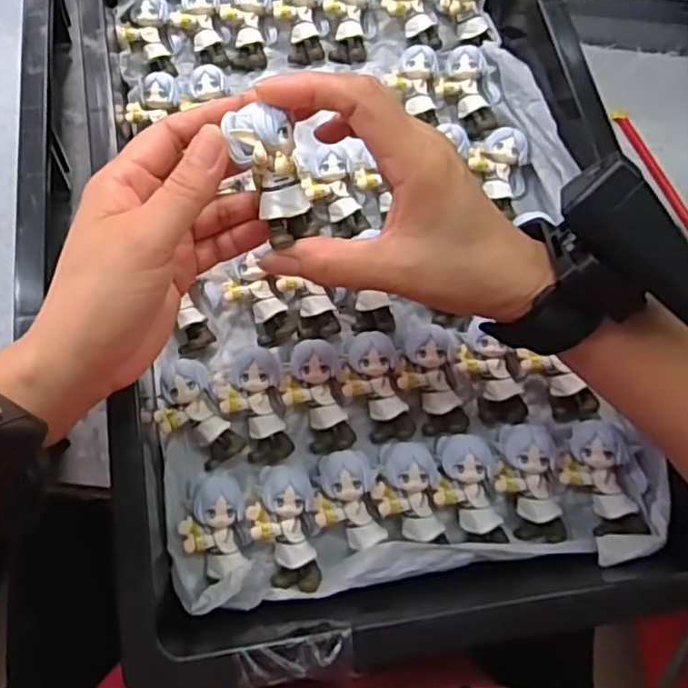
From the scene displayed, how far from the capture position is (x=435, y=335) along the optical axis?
39.3 centimetres

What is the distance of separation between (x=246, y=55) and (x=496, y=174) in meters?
0.194

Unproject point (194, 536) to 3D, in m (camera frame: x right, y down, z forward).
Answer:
(-0.083, 0.098, 0.348)

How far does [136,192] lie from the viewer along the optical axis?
0.250 meters

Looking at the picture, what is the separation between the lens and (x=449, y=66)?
44.6 centimetres

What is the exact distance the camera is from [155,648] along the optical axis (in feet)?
0.986

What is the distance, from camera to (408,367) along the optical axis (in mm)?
401

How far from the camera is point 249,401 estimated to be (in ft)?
1.209

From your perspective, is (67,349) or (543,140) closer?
(67,349)

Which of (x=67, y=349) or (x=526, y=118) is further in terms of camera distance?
(x=526, y=118)

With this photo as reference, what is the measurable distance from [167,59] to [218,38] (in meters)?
0.039

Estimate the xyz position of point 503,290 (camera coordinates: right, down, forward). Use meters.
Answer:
(0.066, -0.026, 0.289)

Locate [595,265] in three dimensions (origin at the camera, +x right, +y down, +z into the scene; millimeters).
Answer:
(97, -35, 273)

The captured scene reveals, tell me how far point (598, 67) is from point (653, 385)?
0.325 metres

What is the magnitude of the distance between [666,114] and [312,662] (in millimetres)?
465

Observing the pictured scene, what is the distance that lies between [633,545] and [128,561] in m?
0.252

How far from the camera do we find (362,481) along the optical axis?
368mm

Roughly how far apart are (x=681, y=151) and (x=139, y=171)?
438mm

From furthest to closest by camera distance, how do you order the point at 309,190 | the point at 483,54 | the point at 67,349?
the point at 483,54 > the point at 309,190 > the point at 67,349

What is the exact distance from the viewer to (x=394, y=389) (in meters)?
0.396

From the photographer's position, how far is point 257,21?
42.3cm

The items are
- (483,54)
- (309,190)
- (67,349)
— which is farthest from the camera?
(483,54)
